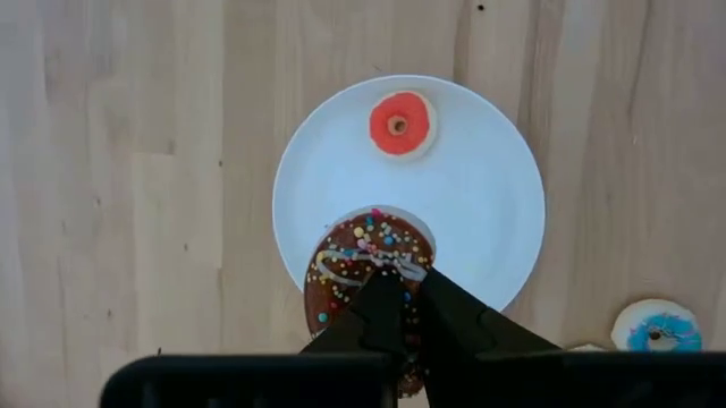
Q: Would a 0.08 m slot accommodate the red mini donut @ [402, 115] widthwise?
A: Yep.
Q: closer to camera: the brown donut @ [377, 236] or the red mini donut @ [402, 115]?
A: brown donut
Q: distance from the round white plate @ [467, 187] to the brown donut @ [377, 236] (m)?
A: 0.185
